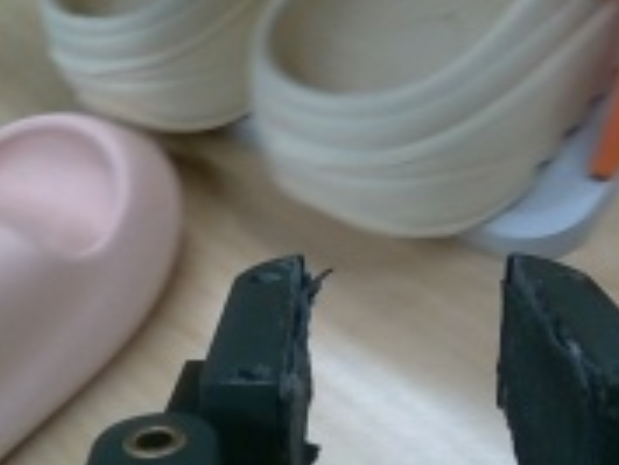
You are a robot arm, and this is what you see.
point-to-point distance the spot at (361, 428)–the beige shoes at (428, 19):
0.13m
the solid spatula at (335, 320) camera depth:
no solid spatula in view
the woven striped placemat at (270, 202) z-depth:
can't see any woven striped placemat
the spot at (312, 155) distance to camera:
0.20m
